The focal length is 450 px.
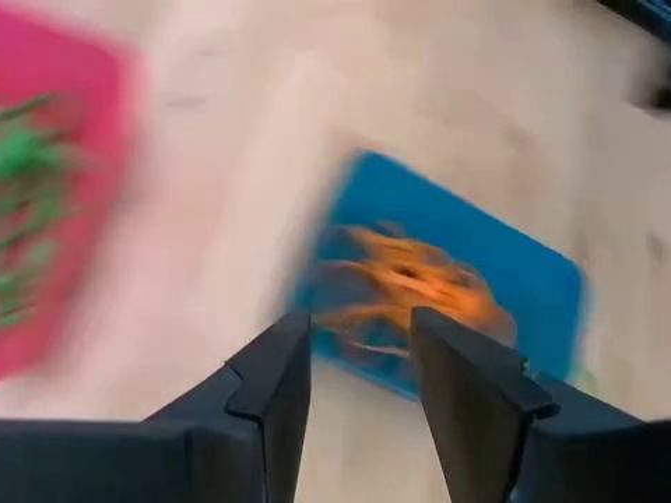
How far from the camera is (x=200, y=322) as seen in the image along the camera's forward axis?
0.277 meters

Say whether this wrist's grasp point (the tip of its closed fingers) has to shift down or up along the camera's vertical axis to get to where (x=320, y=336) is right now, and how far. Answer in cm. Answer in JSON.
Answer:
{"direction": "down", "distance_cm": 3.4}

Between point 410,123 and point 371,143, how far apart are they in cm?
4.3

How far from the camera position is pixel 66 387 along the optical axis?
0.243 meters

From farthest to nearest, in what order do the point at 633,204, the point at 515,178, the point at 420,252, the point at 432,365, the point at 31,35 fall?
1. the point at 633,204
2. the point at 515,178
3. the point at 420,252
4. the point at 31,35
5. the point at 432,365

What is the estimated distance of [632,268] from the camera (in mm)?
422

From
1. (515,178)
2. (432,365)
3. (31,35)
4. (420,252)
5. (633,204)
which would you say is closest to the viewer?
(432,365)

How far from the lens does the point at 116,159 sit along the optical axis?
28.0 cm

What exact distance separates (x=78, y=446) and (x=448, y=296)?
0.978 feet

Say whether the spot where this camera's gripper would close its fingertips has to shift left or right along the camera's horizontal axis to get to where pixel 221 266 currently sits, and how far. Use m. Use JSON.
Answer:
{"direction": "left", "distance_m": 0.080}

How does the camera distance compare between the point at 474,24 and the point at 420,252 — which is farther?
the point at 474,24

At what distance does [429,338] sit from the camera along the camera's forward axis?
92 mm

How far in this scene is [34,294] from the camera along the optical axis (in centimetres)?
24.7

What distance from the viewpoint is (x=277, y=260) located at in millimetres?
304

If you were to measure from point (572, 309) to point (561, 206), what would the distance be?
130mm

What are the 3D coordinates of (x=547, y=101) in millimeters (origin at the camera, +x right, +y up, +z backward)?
(200, 142, -435)

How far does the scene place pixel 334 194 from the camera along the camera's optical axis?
33.0cm

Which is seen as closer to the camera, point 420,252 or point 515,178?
point 420,252

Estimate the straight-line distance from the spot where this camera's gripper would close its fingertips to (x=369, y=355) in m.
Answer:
0.198

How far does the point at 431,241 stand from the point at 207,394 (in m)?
0.274

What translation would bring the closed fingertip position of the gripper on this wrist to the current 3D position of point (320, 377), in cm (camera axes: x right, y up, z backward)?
(-1.6, -6.2, -18.5)

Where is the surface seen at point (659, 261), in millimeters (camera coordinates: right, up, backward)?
(307, -10, -436)

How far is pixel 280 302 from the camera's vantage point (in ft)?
0.976

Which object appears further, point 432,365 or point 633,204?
point 633,204

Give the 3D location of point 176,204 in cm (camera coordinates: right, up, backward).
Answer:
(-10.2, 3.0, -28.9)

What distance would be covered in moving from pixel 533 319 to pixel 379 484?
167 millimetres

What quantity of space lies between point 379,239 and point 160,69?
0.626 feet
